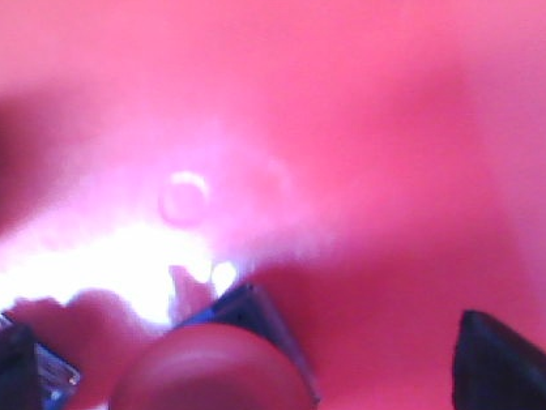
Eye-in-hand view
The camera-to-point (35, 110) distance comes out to 20 cm.
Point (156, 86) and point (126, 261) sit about 5 cm from each other.
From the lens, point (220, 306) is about 18 cm away.
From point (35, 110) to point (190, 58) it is 5 cm.
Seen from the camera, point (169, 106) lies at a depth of 19 cm.
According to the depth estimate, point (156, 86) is 19 cm from the camera.
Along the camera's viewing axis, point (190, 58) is 19 cm out.
